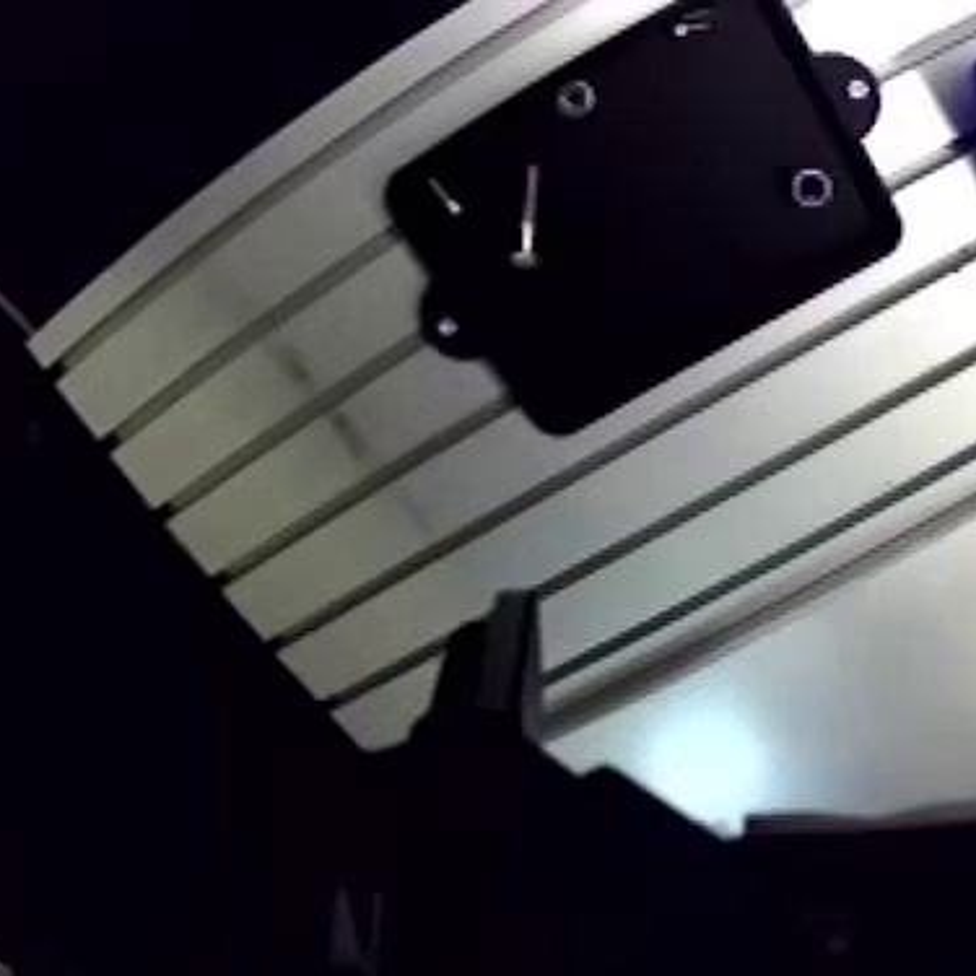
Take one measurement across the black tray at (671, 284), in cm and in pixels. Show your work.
Real span: about 15.0 cm
Edge pixels: (560, 71), (718, 348)
Apparent span = sqrt((718 - 560)^2 + (348 - 71)^2) = 319 px
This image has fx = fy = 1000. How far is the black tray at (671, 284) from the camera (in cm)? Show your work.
Distance = focal length * real span / apparent span = 1000 * 15.0 / 319 = 47.0 cm
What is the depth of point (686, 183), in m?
0.44
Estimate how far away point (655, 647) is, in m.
0.55
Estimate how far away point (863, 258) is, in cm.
44.5
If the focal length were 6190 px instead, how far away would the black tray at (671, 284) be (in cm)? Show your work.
Distance = focal length * real span / apparent span = 6190 * 15.0 / 319 = 291.1 cm
